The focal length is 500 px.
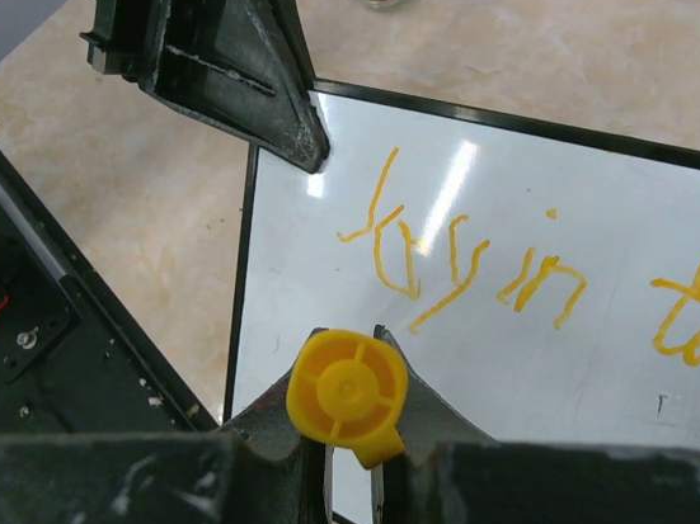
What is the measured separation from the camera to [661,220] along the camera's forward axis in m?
0.16

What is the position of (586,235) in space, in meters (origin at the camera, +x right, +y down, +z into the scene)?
(0.083, -0.009, 0.171)

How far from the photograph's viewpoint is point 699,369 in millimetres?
161

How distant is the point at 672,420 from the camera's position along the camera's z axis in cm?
16.7

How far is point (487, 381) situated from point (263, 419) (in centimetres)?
13.1

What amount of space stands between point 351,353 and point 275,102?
13.8 centimetres

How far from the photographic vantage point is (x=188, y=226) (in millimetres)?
391

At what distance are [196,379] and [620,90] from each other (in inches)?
13.67

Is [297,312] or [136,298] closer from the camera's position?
[297,312]

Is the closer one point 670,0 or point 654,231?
point 654,231

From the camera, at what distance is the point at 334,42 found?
42.3cm

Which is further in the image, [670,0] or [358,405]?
[670,0]

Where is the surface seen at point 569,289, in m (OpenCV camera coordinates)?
(0.080, 0.010, 0.177)

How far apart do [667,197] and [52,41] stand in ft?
1.99

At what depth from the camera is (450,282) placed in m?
0.20

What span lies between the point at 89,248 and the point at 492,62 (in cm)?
34.9

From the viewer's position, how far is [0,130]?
50.7 centimetres

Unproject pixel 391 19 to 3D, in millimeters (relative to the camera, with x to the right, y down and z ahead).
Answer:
(35, -202, 415)

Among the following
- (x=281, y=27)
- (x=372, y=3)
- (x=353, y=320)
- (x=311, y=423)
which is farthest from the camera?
(x=372, y=3)

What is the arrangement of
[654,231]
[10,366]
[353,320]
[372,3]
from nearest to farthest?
[654,231] < [353,320] < [10,366] < [372,3]

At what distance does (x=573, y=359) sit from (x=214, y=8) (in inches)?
7.26

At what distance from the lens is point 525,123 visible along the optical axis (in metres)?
0.17

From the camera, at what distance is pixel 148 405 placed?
0.34m
